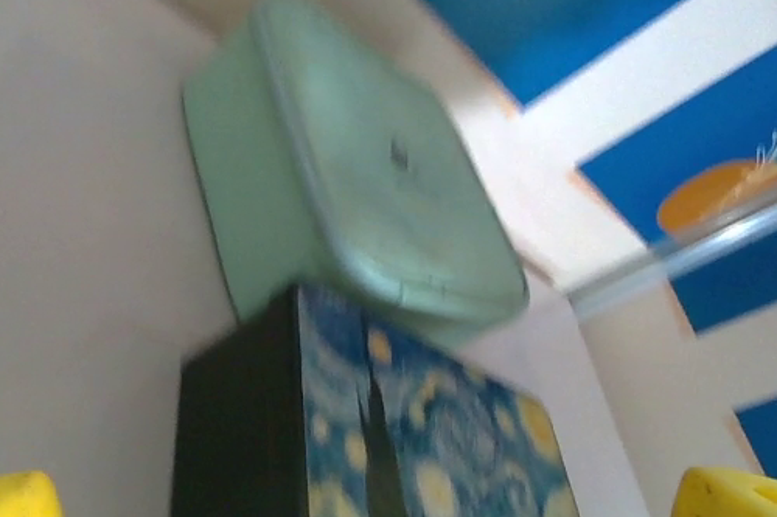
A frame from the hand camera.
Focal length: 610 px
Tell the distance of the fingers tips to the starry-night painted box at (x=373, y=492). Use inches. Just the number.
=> 6.4
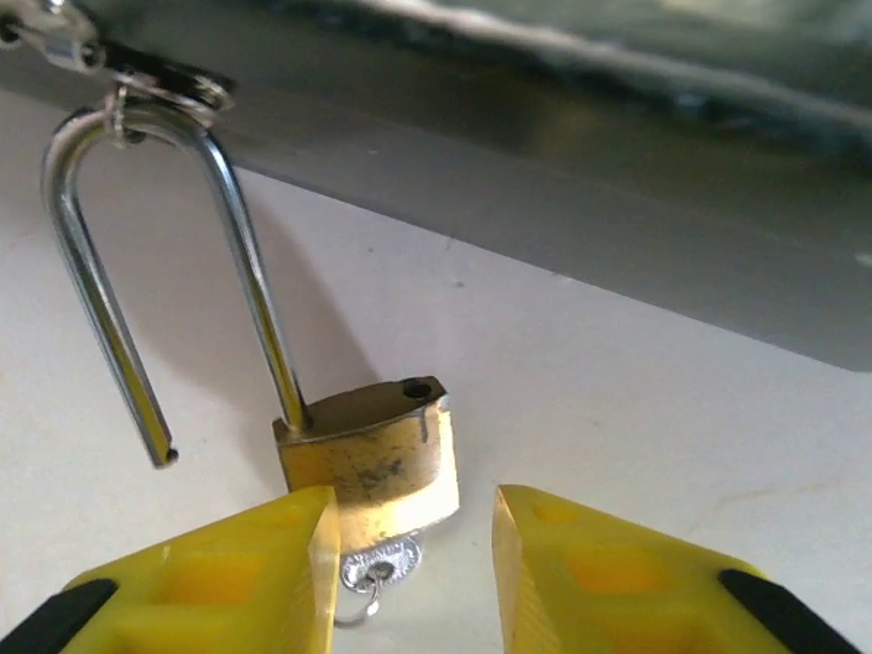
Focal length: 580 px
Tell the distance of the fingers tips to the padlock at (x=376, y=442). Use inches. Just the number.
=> 0.5
